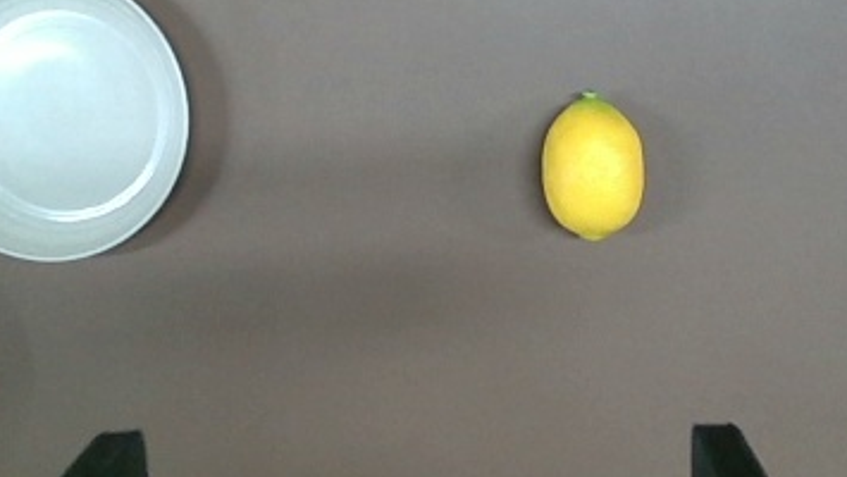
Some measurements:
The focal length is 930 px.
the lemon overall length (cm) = 9.0
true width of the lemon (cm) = 6.1
